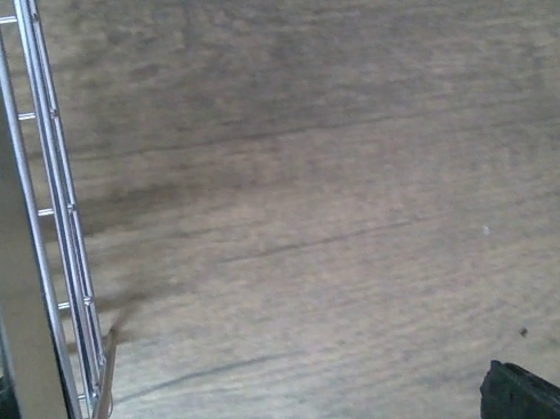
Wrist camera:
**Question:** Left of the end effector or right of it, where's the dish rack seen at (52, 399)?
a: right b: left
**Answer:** b: left

